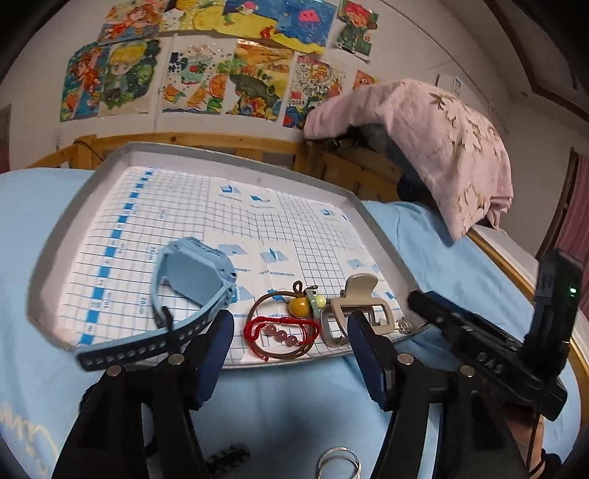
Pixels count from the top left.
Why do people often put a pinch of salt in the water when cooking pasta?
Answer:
It seasons the pasta as it cooks, so it tastes less bland.
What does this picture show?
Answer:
A black gripper reaches toward a tray of small accessories on light blue fabric, in a room with colourful pictures on the wall.
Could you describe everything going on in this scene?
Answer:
A big grey-rimmed tray lined with white and blue patterned material holds a blue curved object, a beige claw-like object and some cords with beads. It rests on light blue fabric, with black gripper parts reaching in from the bottom and a black device at the right. Behind it are a wooden frame, a pink patterned cloth draped over something, and colourful pictures on a pale wall.
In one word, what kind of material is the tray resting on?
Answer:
Fabric
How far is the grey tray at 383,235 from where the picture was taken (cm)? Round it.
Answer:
29
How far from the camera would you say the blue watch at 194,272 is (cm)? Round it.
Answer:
13
